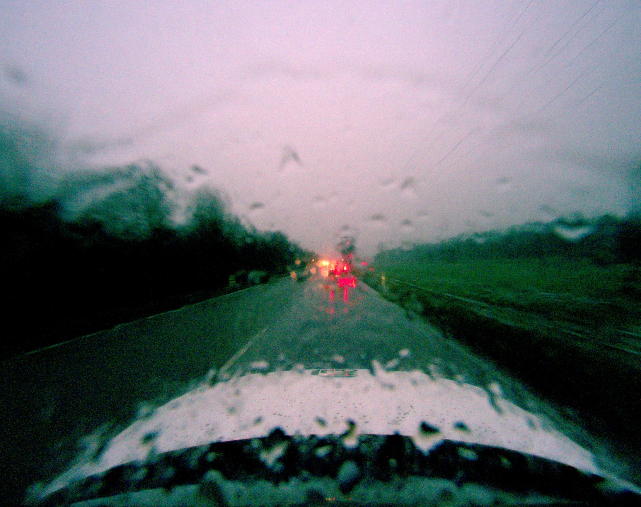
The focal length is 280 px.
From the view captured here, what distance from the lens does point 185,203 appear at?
21309mm

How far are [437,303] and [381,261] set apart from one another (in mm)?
7473

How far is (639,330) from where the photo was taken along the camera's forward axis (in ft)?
28.9

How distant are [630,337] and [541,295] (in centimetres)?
1142

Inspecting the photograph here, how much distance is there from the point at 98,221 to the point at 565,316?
20054 mm

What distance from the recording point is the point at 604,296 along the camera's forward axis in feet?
60.4

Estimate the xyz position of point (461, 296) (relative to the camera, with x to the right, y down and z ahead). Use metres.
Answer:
(10.78, 3.23, 21.12)

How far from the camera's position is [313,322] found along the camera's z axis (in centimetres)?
694

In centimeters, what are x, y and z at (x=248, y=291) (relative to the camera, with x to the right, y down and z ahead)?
(-389, 208, 1558)

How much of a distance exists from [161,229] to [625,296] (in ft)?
100

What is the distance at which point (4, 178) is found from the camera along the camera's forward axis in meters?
10.1

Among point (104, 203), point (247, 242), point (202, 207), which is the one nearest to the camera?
point (104, 203)

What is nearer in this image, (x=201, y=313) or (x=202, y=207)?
(x=201, y=313)

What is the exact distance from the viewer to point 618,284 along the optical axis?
2712 cm

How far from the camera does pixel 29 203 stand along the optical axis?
9.88 m

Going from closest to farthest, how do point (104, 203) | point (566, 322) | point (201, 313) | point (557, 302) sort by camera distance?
point (201, 313) < point (566, 322) < point (104, 203) < point (557, 302)

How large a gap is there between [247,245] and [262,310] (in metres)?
26.1

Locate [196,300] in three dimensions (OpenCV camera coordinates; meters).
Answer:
(-5.23, 1.98, 12.24)

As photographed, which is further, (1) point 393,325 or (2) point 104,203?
(2) point 104,203

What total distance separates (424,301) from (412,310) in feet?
4.28

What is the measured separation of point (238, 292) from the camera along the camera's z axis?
632 inches

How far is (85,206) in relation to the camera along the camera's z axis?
11561 millimetres

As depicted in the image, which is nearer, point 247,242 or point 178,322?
point 178,322
